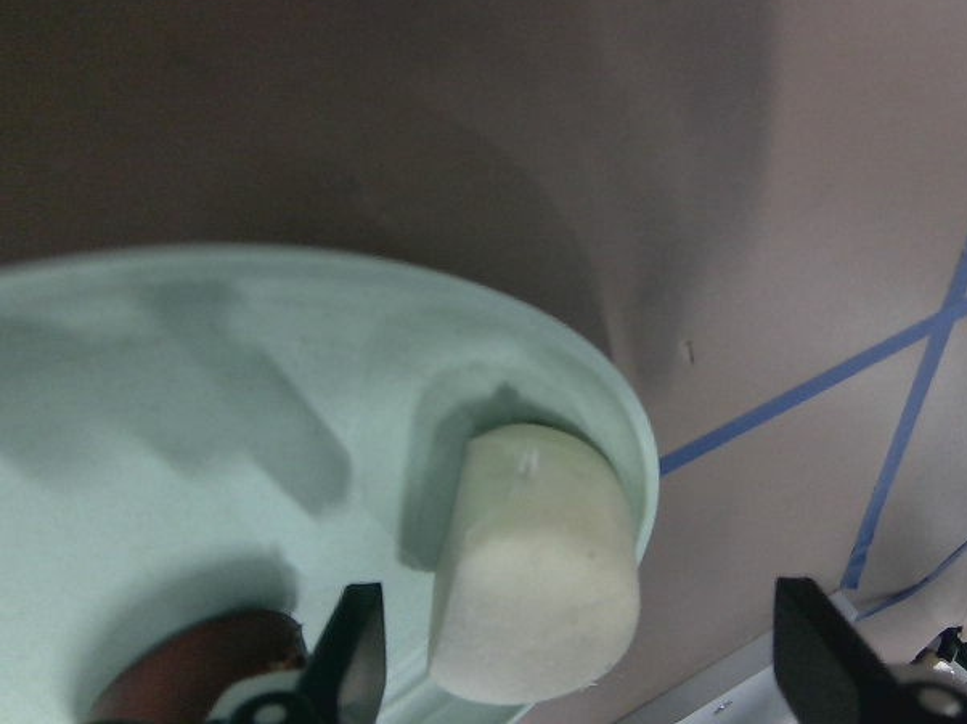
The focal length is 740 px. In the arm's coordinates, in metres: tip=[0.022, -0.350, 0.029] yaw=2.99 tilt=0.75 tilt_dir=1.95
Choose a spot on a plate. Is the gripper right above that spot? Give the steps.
Plate: pixel (236, 426)
Where the gripper would land: (575, 607)
Offset right in the image ≈ -0.053 m
Offset up in the image ≈ 0.053 m
Image right, in the arm's axes = (cos(yaw), sin(yaw)) = (cos(2.99), sin(2.99)) = (-0.989, 0.151)
Image up, in the arm's axes = (-sin(yaw), cos(yaw)) = (-0.151, -0.989)
Move = offset right * image right + offset up * image up = -0.053 * (-0.989, 0.151) + 0.053 * (-0.151, -0.989) = (0.044, -0.060) m
Goal = tip + move = (0.022, -0.350) + (0.044, -0.060) = (0.066, -0.410) m
Distance to move = sqrt(0.044^2 + (-0.060)^2) = 0.074 m
Lined up (within 0.02 m)? 0.074 >= 0.02, so no
